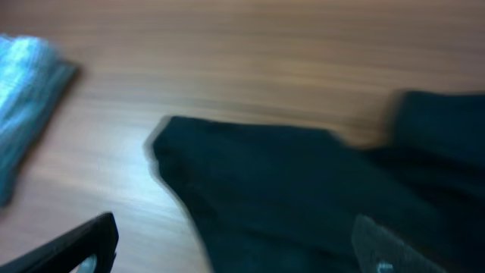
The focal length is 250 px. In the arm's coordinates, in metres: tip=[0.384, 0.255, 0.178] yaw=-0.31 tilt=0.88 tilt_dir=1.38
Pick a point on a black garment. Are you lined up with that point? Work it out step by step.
Black garment: pixel (273, 186)
Where the gripper would land, going straight down: (264, 242)
Error right in the picture ≈ 0.012 m
Error up in the picture ≈ 0.056 m
Picture right, in the arm's axes = (cos(yaw), sin(yaw)) = (cos(-0.31), sin(-0.31)) = (0.952, -0.305)
Picture up, in the arm's axes = (-sin(yaw), cos(yaw)) = (0.305, 0.952)
Move = error right × picture right + error up × picture up = 0.012 × (0.952, -0.305) + 0.056 × (0.305, 0.952) = (0.029, 0.050) m
Target = tip + move = (0.384, 0.255) + (0.029, 0.050) = (0.413, 0.305) m
Distance to move = √(0.029² + 0.050²) = 0.058 m
Lined up (within 0.02 m)? 0.058 ≥ 0.02, so no
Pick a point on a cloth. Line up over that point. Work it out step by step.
Cloth: pixel (35, 74)
Where the gripper would land, going straight down: (264, 242)
Error right in the picture ≈ -0.331 m
Error up in the picture ≈ 0.228 m
Picture right, in the arm's axes = (cos(yaw), sin(yaw)) = (cos(-0.31), sin(-0.31)) = (0.952, -0.305)
Picture up, in the arm's axes = (-sin(yaw), cos(yaw)) = (0.305, 0.952)
Move = error right × picture right + error up × picture up = -0.331 × (0.952, -0.305) + 0.228 × (0.305, 0.952) = (-0.246, 0.318) m
Target = tip + move = (0.384, 0.255) + (-0.246, 0.318) = (0.138, 0.573) m
Distance to move = √((-0.246)² + 0.318²) = 0.402 m
Lined up before the move (within 0.02 m)? 0.402 ≥ 0.02, so no
